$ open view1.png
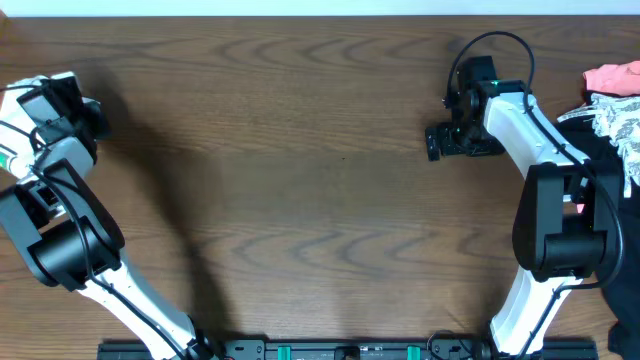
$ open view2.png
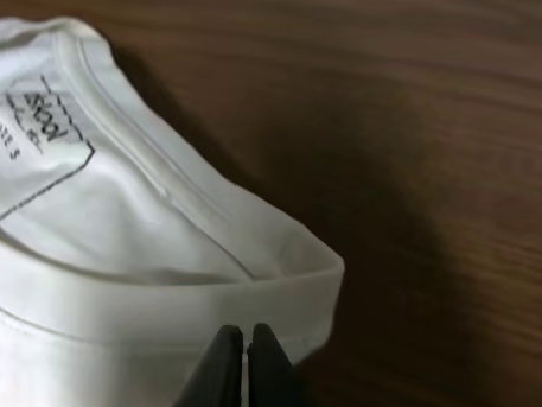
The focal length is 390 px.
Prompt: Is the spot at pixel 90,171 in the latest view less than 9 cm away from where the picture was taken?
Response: No

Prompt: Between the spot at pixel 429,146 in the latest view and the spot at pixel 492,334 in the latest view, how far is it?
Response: 7.5 cm

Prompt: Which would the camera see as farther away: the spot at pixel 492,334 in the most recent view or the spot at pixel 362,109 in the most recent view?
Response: The spot at pixel 362,109 in the most recent view

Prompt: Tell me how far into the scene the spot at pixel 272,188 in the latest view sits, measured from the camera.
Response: 16.1 cm

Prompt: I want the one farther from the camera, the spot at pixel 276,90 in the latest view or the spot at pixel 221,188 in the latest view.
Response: The spot at pixel 276,90 in the latest view

